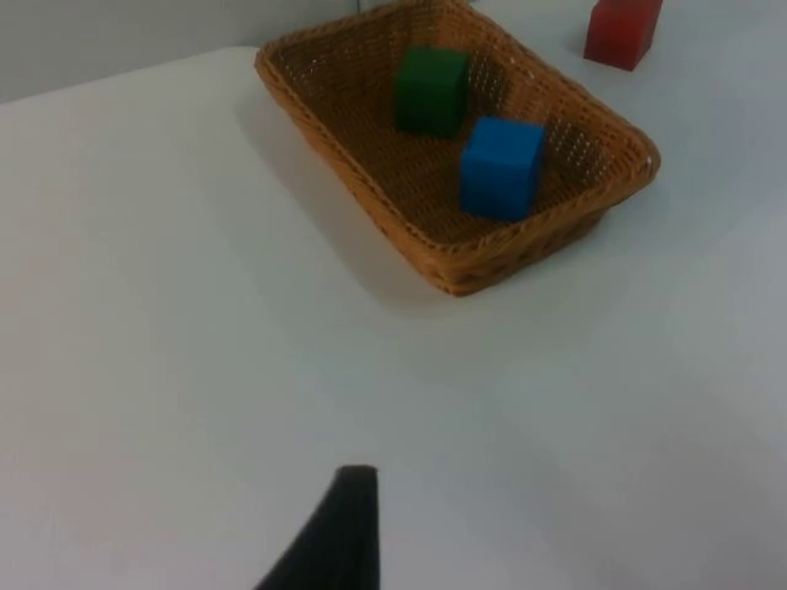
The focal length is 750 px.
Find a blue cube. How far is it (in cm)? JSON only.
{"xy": [501, 156], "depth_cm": 52.0}
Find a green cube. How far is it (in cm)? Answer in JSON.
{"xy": [433, 74], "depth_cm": 58.9}
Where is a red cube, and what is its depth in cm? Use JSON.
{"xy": [621, 30], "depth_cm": 67.1}
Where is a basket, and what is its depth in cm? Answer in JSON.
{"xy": [328, 74], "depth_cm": 64.6}
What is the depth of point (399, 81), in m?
0.59
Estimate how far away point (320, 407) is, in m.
0.46
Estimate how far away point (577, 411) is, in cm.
46.0
